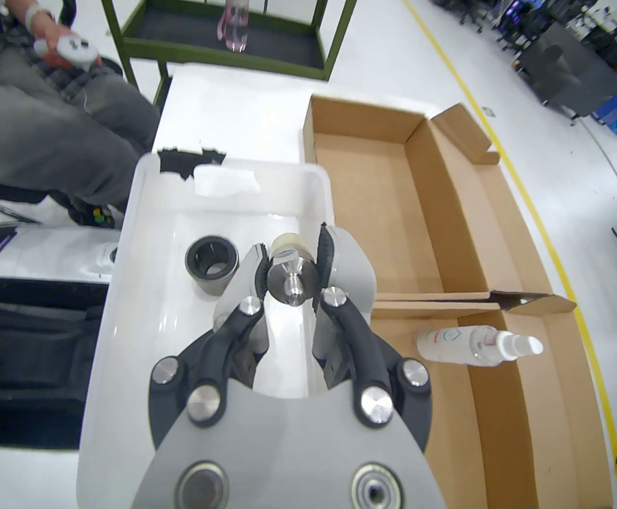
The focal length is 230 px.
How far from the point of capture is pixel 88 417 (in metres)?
0.143

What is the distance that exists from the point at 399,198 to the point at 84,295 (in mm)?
700

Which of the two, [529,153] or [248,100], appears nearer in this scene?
[248,100]

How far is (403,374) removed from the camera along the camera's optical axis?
6.9cm

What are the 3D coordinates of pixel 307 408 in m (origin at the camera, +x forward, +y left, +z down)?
(0.057, -0.002, 0.041)

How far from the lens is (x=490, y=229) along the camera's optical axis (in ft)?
1.289

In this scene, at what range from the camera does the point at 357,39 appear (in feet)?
6.004

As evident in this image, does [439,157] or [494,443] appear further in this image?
[439,157]

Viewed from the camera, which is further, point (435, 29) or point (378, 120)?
point (435, 29)

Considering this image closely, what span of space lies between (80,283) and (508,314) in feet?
2.457

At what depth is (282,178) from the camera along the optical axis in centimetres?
27.3

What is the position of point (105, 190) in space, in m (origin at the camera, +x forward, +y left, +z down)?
(0.437, 0.383, -0.110)

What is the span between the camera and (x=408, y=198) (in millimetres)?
399

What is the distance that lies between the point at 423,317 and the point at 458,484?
0.203 meters

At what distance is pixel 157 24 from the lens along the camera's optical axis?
738 mm

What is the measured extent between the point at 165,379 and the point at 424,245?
1.272 ft

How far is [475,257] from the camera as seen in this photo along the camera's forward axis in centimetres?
30.1

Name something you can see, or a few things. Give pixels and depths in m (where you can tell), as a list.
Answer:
- cardboard boxes (366, 202): 0.379 m
- threaded metal fitting (291, 283)
- white plastic bin (121, 271): 0.184 m
- black bushing (212, 263): 0.273 m
